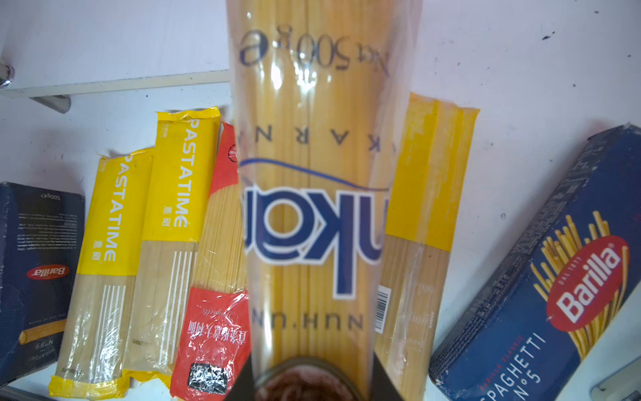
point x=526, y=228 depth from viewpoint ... 219 mm
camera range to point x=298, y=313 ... 53 mm
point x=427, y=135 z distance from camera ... 230 mm
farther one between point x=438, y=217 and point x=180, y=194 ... Point x=180, y=194
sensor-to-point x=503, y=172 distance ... 236 mm
